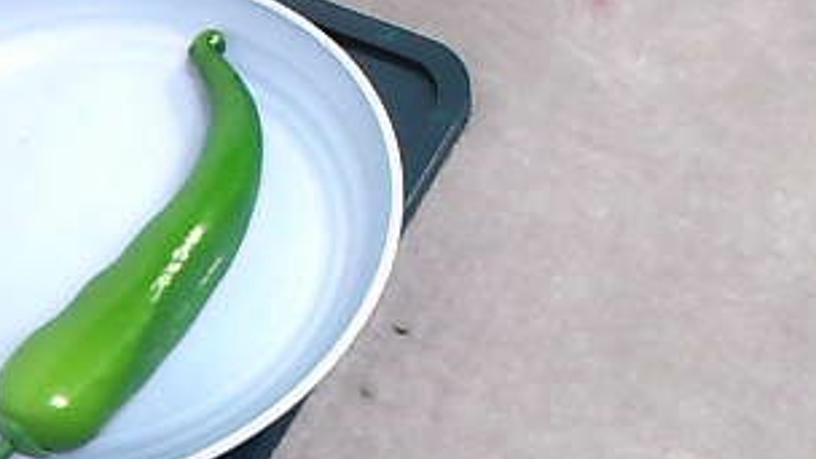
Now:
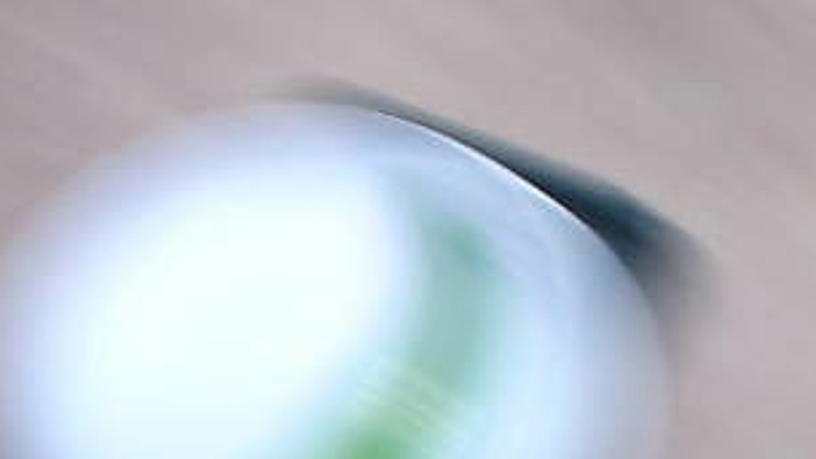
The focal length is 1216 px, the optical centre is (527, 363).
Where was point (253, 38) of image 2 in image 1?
out of view
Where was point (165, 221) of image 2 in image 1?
out of view
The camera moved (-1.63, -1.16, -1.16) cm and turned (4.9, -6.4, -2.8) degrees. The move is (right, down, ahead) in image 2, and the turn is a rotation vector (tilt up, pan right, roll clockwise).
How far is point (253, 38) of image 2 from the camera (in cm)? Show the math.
Match in image 1: out of view, so can't triangulate
Depth by eye: about 52.4 cm
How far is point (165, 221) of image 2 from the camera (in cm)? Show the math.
Match in image 1: out of view, so can't triangulate
Depth by eye: about 45.6 cm
